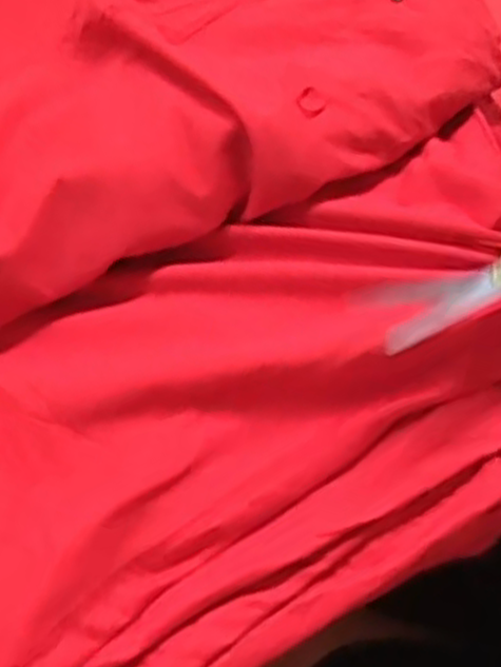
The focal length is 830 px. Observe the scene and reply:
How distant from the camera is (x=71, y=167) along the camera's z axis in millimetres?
441

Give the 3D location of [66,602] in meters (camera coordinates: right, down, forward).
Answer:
(-0.082, 0.119, 0.392)

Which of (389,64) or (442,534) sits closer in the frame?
(442,534)

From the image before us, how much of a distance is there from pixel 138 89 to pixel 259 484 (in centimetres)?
22.7

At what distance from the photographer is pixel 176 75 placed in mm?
459

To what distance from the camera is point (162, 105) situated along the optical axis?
454 millimetres

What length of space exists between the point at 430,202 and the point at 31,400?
24.6 cm

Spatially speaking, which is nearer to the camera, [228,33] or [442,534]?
[442,534]

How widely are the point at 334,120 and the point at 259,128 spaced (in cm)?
4.9

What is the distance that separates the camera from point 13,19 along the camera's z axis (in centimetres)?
53.7

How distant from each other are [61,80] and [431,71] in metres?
0.222

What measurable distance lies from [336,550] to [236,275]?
6.03 inches

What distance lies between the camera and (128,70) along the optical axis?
0.471m

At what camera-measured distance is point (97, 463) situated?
42.2cm

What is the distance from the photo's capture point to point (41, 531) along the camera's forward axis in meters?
0.406

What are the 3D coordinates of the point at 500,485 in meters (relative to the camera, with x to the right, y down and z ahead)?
(0.128, 0.076, 0.436)

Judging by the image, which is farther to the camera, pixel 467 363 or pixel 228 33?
pixel 228 33

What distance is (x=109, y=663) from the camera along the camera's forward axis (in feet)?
1.297

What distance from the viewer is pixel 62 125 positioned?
1.493 ft

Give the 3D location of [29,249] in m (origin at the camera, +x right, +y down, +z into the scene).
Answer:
(-0.116, -0.045, 0.436)
